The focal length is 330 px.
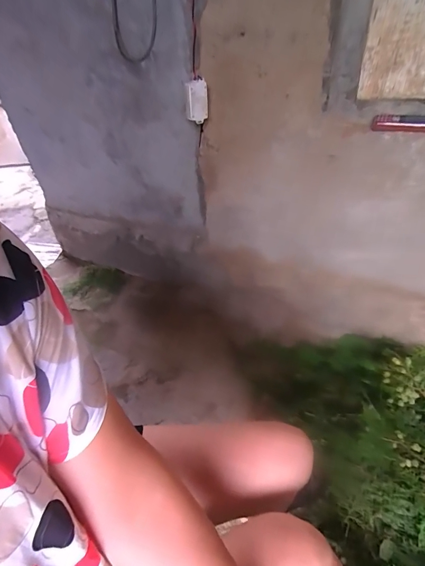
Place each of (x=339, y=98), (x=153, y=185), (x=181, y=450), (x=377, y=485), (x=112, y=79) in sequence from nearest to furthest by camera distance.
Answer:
(x=181, y=450) < (x=377, y=485) < (x=339, y=98) < (x=112, y=79) < (x=153, y=185)

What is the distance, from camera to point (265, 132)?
887 millimetres

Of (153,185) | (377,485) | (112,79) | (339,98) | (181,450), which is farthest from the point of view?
(153,185)

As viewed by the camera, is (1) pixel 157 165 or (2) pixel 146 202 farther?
(2) pixel 146 202

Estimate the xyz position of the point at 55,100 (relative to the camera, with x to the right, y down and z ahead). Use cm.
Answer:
(-52.1, -60.7, 110.1)

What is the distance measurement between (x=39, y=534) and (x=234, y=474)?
0.258 meters

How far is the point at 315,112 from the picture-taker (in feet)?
2.668

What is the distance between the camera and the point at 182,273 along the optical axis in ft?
4.172

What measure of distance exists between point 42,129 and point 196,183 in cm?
62.5

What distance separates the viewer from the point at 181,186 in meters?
1.091

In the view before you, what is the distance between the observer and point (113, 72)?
960 mm

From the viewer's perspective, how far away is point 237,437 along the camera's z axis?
45.1cm

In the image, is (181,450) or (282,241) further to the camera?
(282,241)

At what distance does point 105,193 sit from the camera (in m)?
1.266

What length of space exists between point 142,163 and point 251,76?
464mm

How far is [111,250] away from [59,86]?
601mm

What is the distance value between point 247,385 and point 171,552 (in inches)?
28.78

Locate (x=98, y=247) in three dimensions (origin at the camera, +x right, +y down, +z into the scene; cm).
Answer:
(-48.9, -15.3, 142.7)

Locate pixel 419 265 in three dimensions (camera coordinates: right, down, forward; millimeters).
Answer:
(553, -47, 885)

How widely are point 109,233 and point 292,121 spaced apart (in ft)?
2.780

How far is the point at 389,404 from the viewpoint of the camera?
2.742 feet

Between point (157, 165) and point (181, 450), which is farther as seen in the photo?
point (157, 165)

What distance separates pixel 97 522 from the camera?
276 millimetres
